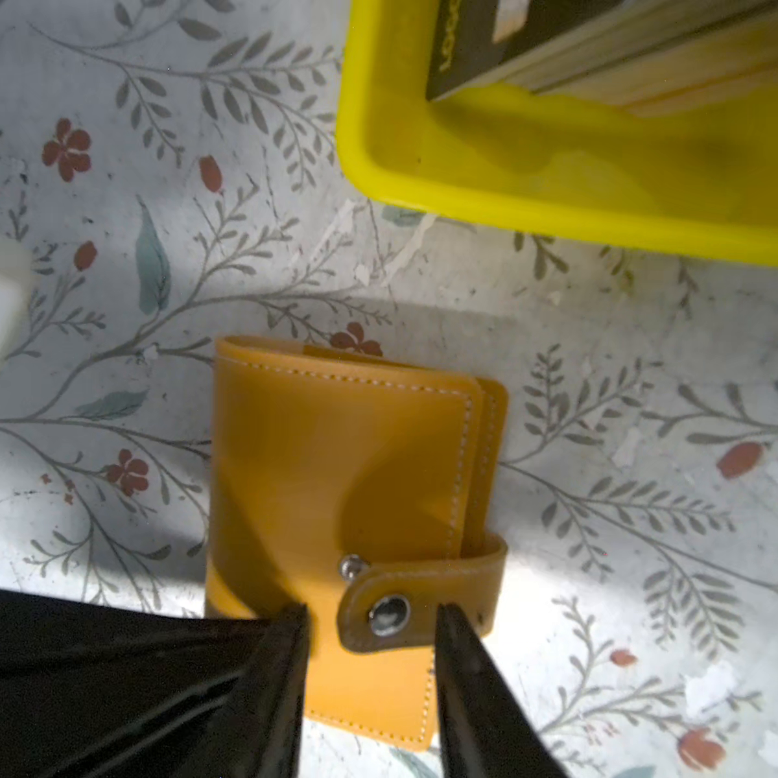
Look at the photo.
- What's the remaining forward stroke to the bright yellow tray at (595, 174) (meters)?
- 0.053 m
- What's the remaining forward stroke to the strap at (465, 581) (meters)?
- 0.013 m
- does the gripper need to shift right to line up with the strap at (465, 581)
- yes
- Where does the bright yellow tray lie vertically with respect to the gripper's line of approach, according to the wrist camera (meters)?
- 0.082 m up
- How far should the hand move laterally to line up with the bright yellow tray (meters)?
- 0.056 m to the right
